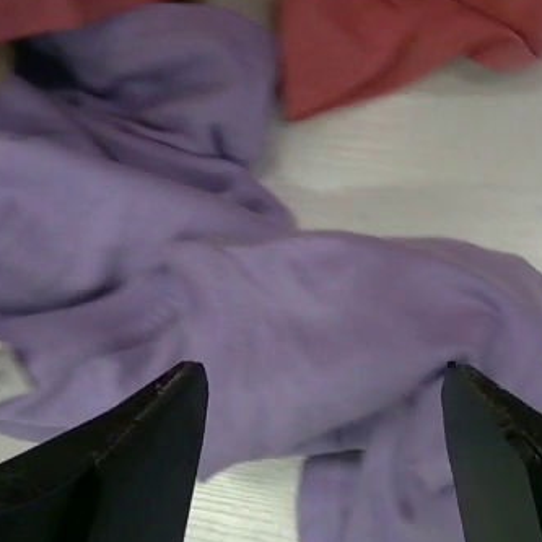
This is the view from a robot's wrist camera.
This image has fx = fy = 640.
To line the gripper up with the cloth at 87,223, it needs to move 98 millimeters left.
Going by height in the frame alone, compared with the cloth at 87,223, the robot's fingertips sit lower.
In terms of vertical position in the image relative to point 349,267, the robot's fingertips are further down.
